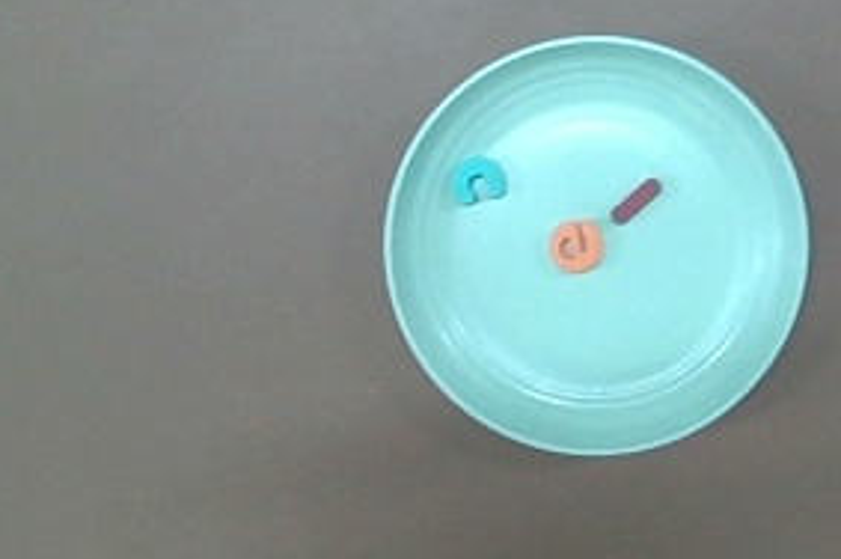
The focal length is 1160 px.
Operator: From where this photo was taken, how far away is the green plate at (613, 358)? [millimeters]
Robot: 561 millimeters, roughly.
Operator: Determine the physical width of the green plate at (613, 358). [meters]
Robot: It's about 0.197 meters across.
